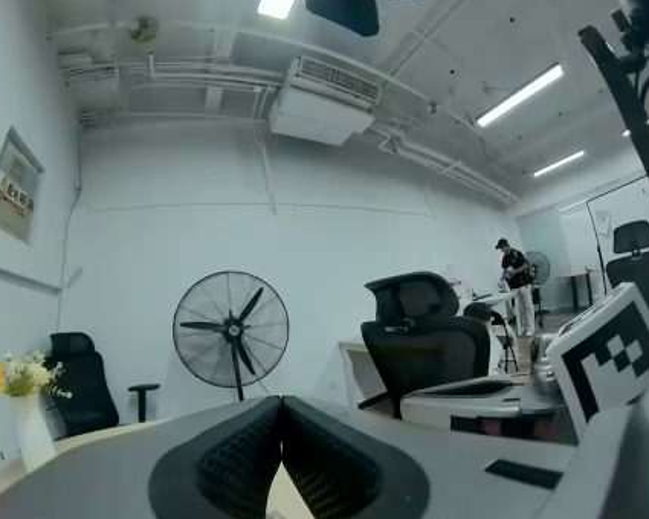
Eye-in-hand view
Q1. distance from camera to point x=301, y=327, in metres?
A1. Close to 2.04 metres.

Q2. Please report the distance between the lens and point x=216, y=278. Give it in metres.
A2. The depth is 1.42 metres.

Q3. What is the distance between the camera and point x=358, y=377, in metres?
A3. Looks like 2.18 metres.

